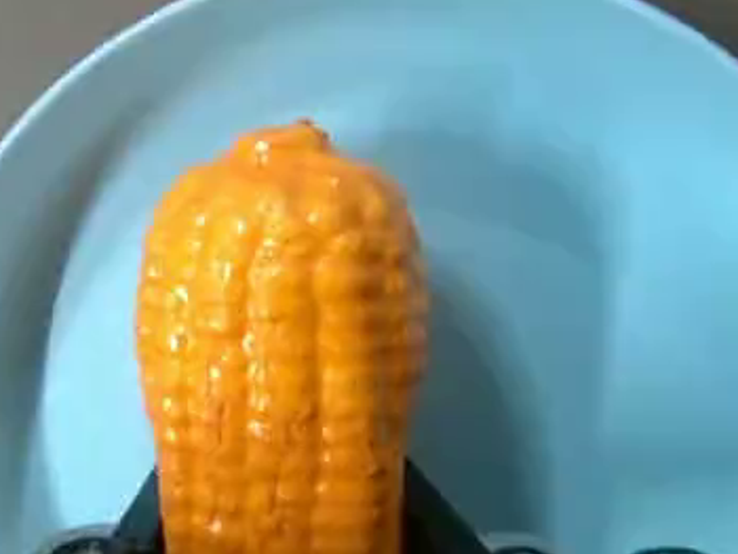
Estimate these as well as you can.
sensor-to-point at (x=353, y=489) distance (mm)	119
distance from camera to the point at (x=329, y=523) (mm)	118
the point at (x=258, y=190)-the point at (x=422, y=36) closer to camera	point at (x=258, y=190)
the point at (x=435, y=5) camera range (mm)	142
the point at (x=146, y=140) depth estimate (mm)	153
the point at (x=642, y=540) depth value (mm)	167
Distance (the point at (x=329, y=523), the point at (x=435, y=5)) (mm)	88
